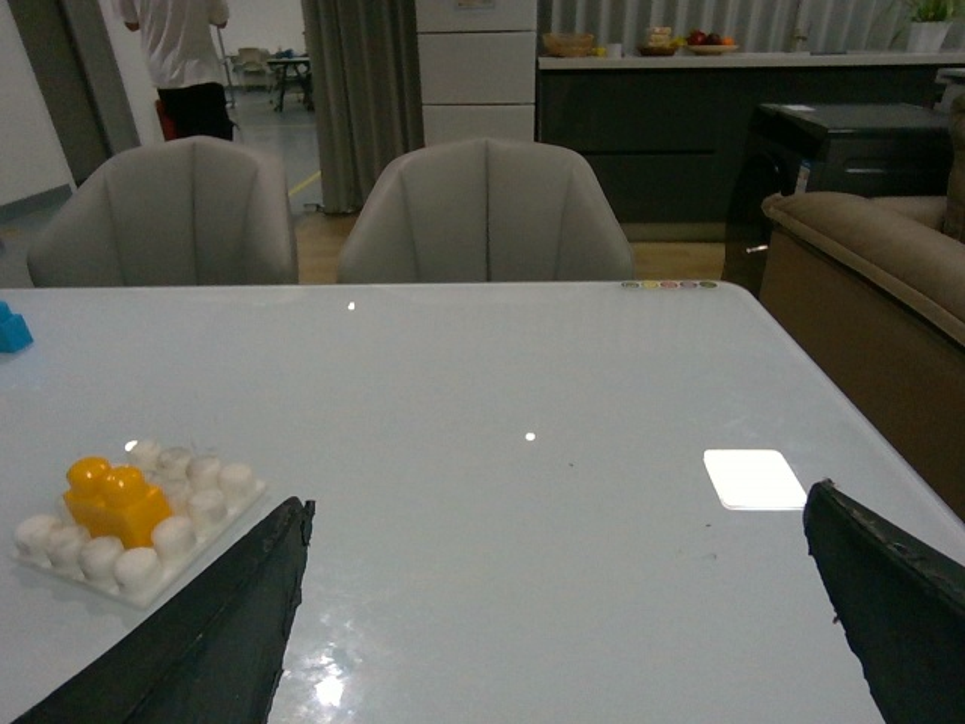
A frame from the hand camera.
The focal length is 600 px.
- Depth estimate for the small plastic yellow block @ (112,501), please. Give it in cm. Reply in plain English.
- It's about 40.4 centimetres away.
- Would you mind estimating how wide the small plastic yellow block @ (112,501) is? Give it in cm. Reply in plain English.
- roughly 6.3 centimetres
